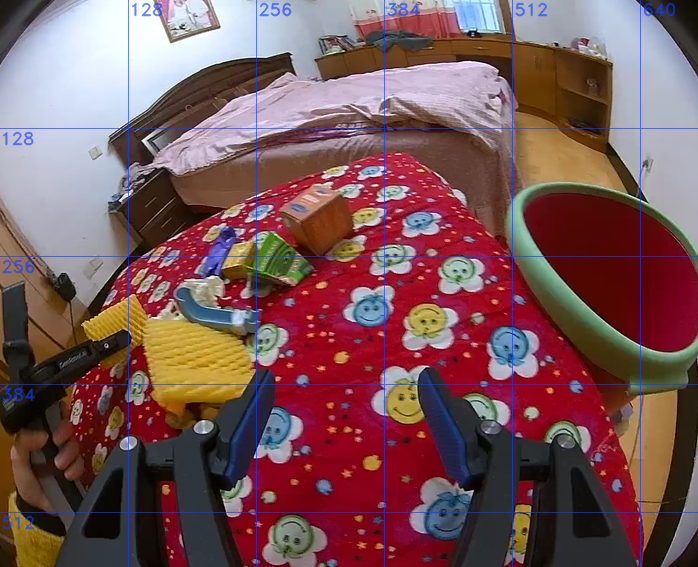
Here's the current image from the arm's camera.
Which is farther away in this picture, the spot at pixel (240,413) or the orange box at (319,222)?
The orange box at (319,222) is further away.
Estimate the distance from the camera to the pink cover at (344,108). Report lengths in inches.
Roughly 32.6in from the viewpoint.
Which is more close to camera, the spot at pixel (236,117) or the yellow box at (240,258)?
The yellow box at (240,258) is nearer the lens.
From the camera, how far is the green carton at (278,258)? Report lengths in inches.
Close to 10.2in.
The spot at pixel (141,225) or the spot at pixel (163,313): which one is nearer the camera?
The spot at pixel (163,313) is closest.
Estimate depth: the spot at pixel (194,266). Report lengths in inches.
12.6in.
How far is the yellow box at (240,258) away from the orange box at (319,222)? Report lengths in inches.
Straight line: 3.6in.
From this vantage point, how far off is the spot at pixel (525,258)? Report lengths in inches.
Maybe 6.8in.
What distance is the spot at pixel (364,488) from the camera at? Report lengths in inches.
It's 4.7in away.
